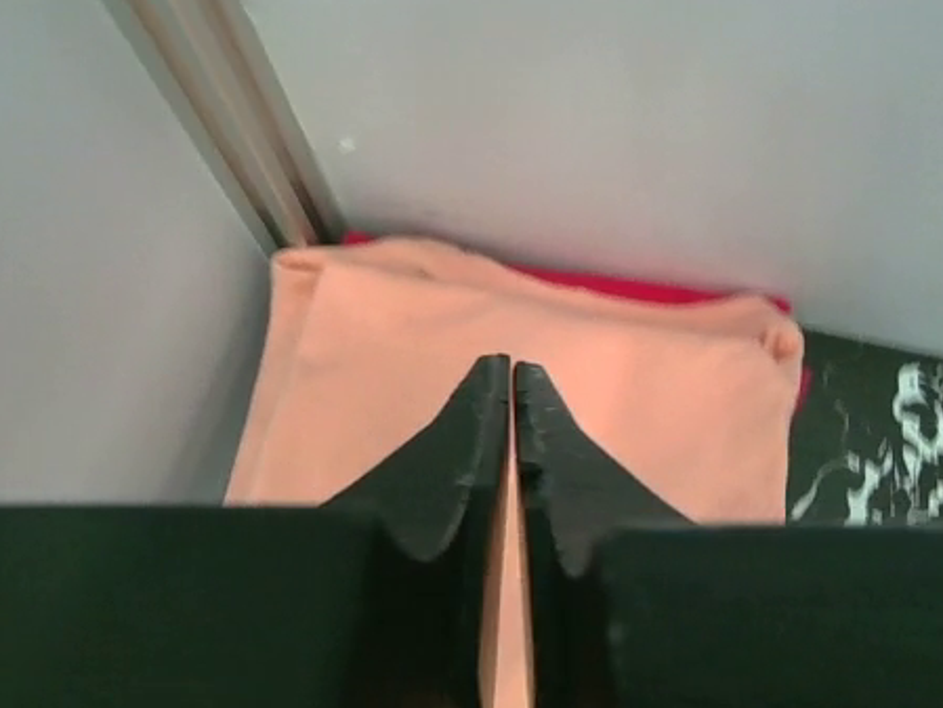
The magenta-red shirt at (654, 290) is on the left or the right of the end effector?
right

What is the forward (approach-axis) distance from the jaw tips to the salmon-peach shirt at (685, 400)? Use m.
approximately 0.109m

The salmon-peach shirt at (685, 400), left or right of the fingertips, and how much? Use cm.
7.3cm right

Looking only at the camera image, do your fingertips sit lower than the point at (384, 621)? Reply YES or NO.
NO

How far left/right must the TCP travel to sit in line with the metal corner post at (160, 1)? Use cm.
11.7cm left

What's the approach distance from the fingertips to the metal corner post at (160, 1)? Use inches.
approximately 6.3in

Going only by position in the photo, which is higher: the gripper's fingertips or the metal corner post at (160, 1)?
the metal corner post at (160, 1)

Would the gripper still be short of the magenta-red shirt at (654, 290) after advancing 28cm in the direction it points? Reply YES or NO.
NO

